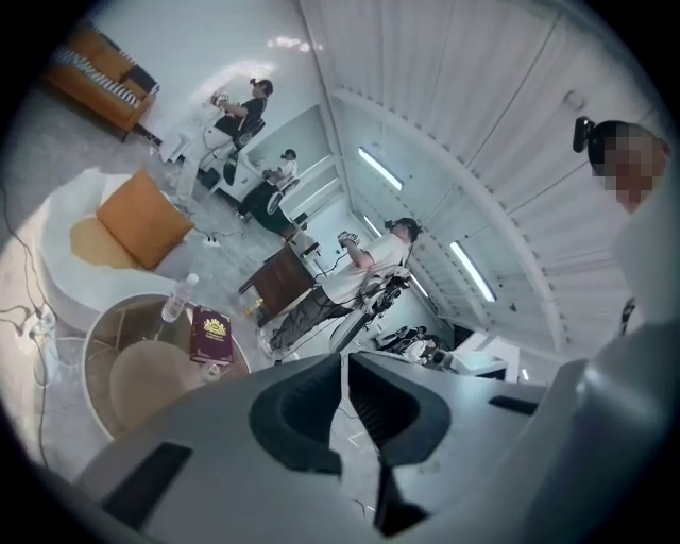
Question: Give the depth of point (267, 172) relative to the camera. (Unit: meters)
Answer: 2.579 m.

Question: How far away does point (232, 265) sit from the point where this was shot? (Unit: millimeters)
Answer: 1678 mm.

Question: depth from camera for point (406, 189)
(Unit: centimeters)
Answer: 292.0 cm.

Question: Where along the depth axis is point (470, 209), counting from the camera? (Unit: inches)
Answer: 74.1 in.

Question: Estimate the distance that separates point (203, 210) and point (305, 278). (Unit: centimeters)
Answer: 183.0 cm.

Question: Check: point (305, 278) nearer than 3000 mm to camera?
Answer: Yes.

